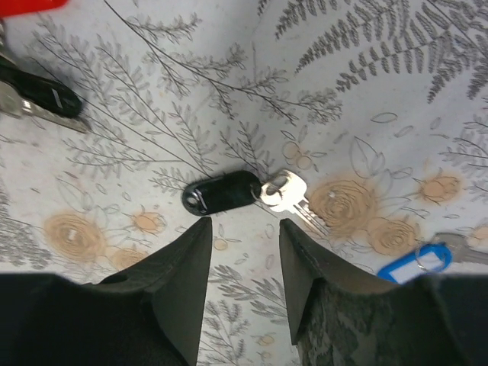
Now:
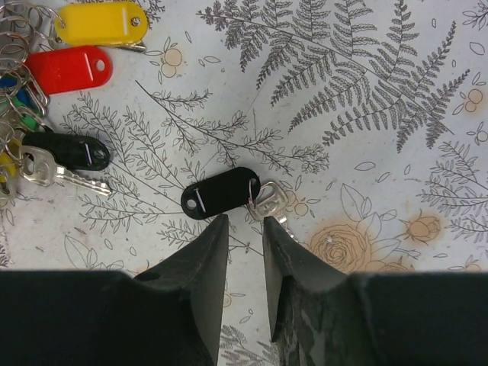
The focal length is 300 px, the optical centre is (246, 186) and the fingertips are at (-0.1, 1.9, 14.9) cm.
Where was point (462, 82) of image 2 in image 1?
out of view
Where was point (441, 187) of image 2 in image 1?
[472, 146]
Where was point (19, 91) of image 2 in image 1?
out of view
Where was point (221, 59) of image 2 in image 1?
out of view
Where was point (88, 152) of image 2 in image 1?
[58, 98]
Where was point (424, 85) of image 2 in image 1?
[486, 11]
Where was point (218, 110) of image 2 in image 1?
[209, 42]
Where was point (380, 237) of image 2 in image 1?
[388, 195]
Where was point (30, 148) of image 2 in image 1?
out of view
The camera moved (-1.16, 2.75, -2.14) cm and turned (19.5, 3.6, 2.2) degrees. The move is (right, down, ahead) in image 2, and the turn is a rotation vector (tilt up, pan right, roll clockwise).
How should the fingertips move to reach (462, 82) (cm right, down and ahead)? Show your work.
Same point in image 1: out of view, so can't triangulate
Estimated depth ≈ 17.2 cm
Right of the camera ≈ 12.6 cm
Down from the camera ≈ -6.1 cm
From the fingertips = (right, down, depth) − fingertips = (12.6, -6.1, 17.2) − (-0.1, 1.9, 14.9) = (12.7, -8.0, 2.3) cm
Between the fingers? no
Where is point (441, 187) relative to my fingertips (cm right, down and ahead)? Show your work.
Same point in image 1: (472, 146)
Lens distortion: small
With the camera's turn undone = (472, 146) rotated by (-19.5, -3.6, -2.2) degrees = (446, 241)
Parallax in y = 241 − 187 = 54 px
Pixels from centre = 241 − 186 = 55 px
Depth = (focal length × move down − pixels from centre × move ahead) ÷ parallax = (300 × 2.75 − 55 × (-2.14)) ÷ 54 = (825 − (-117.7)) ÷ 54 = 942.7 ÷ 54 = 17.5 cm
Right of the camera = (x − centre x) × depth ÷ focal length = (441 − 246) × 17.5 ÷ 300 = 11.4 cm
Down from the camera = (y − centre y) × depth ÷ focal length = (187 − 186) × 17.5 ÷ 300 = 0.1 cm
From the fingertips = (right, down, depth) − fingertips = (11.4, 0.1, 17.5) − (-0.1, 1.9, 14.9) = (11.5, -1.8, 2.6) cm
Between the fingers? no
